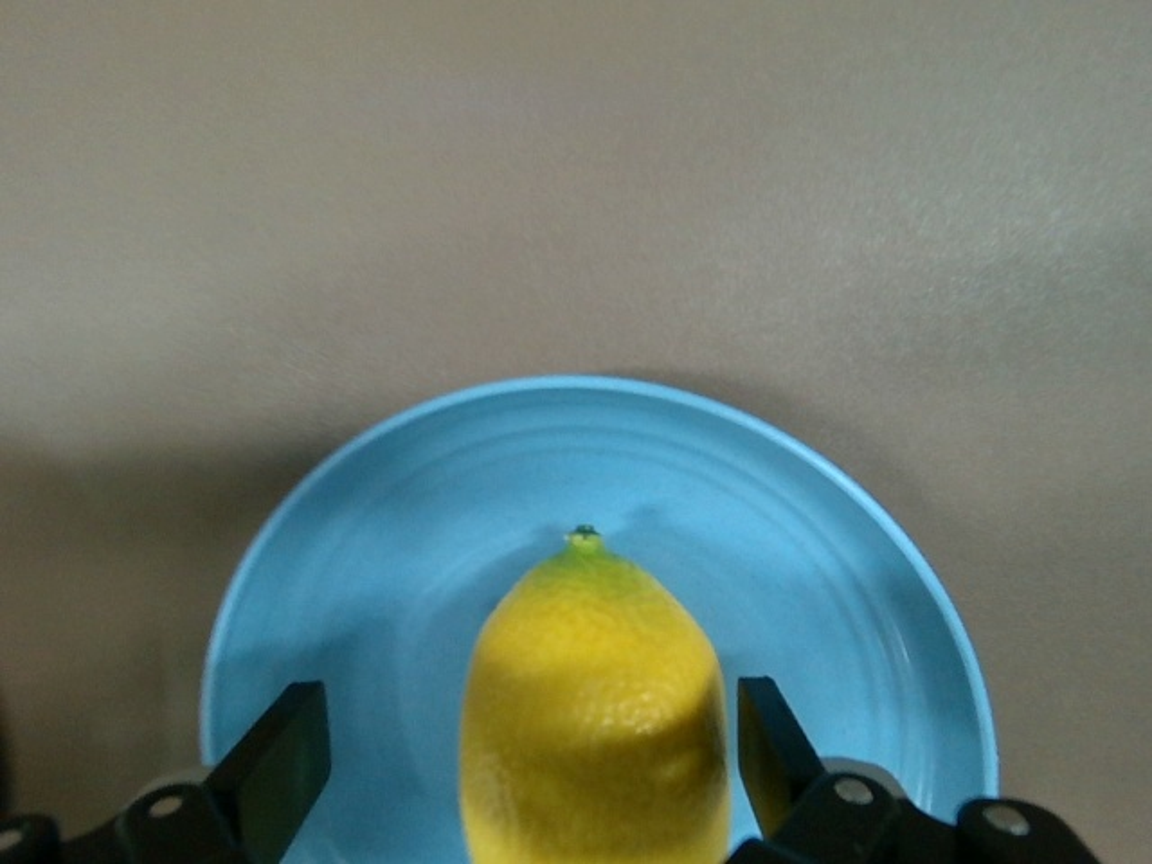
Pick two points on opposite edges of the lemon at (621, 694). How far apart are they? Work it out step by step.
Physical span ~ 5.5 cm
Endpoints: (465, 694), (722, 694)
Span in the image = 722 - 465 = 257 px
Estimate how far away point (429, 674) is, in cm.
19.1
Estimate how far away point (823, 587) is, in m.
0.175
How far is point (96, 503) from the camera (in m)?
0.215
